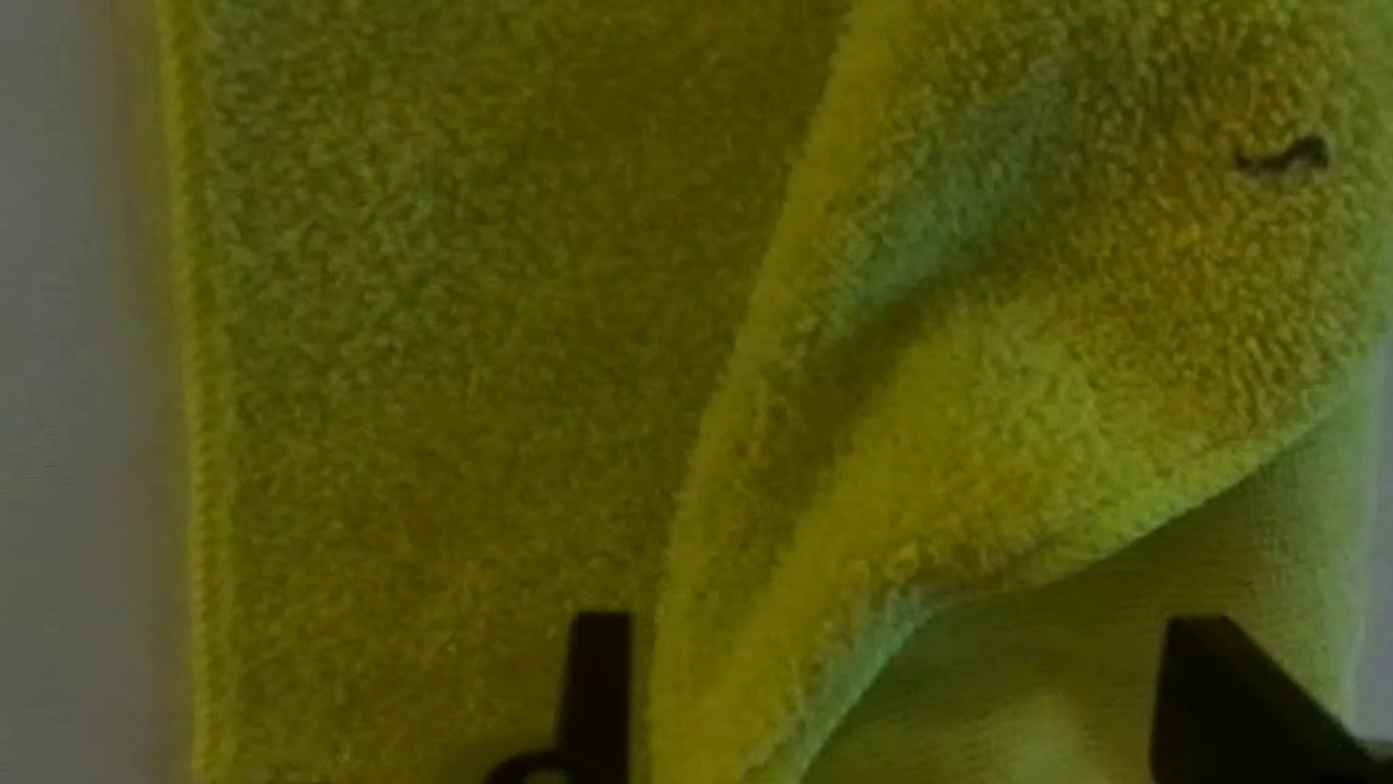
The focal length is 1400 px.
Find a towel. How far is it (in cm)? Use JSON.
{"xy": [831, 172], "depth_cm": 16.4}
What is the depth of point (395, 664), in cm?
21.0
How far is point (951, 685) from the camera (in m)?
0.199
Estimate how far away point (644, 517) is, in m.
0.204
